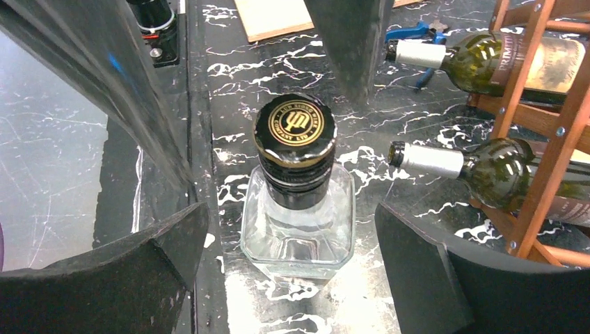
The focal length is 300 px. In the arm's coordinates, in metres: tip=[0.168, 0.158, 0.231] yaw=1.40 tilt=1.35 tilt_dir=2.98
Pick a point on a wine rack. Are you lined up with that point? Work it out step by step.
Wine rack: pixel (564, 126)
Spot straight below the gripper: (291, 208)
Gap right in the image ≈ 0.214 m
Gap up in the image ≈ 0.085 m
Image right, in the arm's axes = (cos(yaw), sin(yaw)) = (cos(1.40), sin(1.40)) = (0.170, 0.985)
Image up, in the arm's axes = (-sin(yaw), cos(yaw)) = (-0.985, 0.170)
Move = gap right × image right + gap up × image up = 0.214 × (0.170, 0.985) + 0.085 × (-0.985, 0.170) = (-0.047, 0.225) m
Target = tip + move = (0.168, 0.158) + (-0.047, 0.225) = (0.121, 0.383) m
Length of the move = √((-0.047)² + 0.225²) = 0.230 m
Lined up (within 0.02 m)? 0.230 ≥ 0.02, so no
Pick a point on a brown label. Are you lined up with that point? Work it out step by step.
Brown label: pixel (560, 53)
Spot straight below the gripper: (291, 208)
Gap right in the image ≈ 0.295 m
Gap up in the image ≈ 0.210 m
Image right, in the arm's axes = (cos(yaw), sin(yaw)) = (cos(1.40), sin(1.40)) = (0.170, 0.985)
Image up, in the arm's axes = (-sin(yaw), cos(yaw)) = (-0.985, 0.170)
Move = gap right × image right + gap up × image up = 0.295 × (0.170, 0.985) + 0.210 × (-0.985, 0.170) = (-0.157, 0.326) m
Target = tip + move = (0.168, 0.158) + (-0.157, 0.326) = (0.011, 0.484) m
Length of the move = √((-0.157)² + 0.326²) = 0.362 m
Lined up (within 0.02 m)? 0.362 ≥ 0.02, so no
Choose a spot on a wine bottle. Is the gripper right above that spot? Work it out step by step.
Wine bottle: pixel (495, 168)
Spot straight below the gripper: (291, 208)
Gap right in the image ≈ 0.197 m
Gap up in the image ≈ 0.082 m
Image right, in the arm's axes = (cos(yaw), sin(yaw)) = (cos(1.40), sin(1.40)) = (0.170, 0.985)
Image up, in the arm's axes = (-sin(yaw), cos(yaw)) = (-0.985, 0.170)
Move = gap right × image right + gap up × image up = 0.197 × (0.170, 0.985) + 0.082 × (-0.985, 0.170) = (-0.047, 0.208) m
Target = tip + move = (0.168, 0.158) + (-0.047, 0.208) = (0.121, 0.366) m
Length of the move = √((-0.047)² + 0.208²) = 0.213 m
Lined up (within 0.02 m)? 0.213 ≥ 0.02, so no
